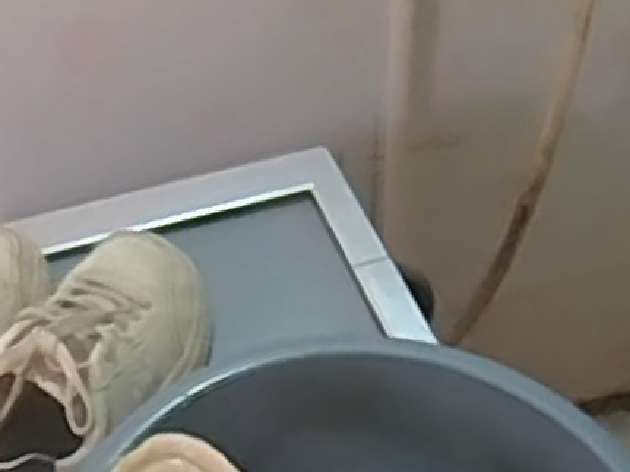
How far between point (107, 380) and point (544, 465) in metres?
0.241

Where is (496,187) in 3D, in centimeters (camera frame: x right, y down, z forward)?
(19.9, -5.2, 122.8)

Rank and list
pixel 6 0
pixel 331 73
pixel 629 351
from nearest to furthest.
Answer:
pixel 6 0
pixel 331 73
pixel 629 351

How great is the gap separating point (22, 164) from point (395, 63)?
392 mm

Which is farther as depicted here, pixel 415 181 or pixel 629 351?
pixel 629 351

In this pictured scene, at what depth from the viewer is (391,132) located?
1191mm

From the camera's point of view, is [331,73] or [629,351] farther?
[629,351]

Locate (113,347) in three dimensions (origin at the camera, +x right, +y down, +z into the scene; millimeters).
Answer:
(-116, 64, 620)

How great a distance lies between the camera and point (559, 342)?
1.630 metres

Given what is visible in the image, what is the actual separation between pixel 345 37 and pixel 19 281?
0.529 metres

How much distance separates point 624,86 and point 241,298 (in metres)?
0.620

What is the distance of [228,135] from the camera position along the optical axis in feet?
3.734

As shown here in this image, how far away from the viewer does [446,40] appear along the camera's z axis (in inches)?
44.86

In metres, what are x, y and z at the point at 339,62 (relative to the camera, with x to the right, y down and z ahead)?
(0.024, -0.177, 1.134)

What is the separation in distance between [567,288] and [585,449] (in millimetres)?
1136

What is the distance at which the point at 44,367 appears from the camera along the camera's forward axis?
60.7 cm

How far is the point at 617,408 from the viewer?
65.44 inches

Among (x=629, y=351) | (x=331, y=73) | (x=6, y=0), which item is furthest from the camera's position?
(x=629, y=351)

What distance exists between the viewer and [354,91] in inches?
45.53

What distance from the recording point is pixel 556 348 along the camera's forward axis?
1.624 m

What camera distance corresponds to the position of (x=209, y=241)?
2.720 ft

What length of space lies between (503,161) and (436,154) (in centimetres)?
7.4
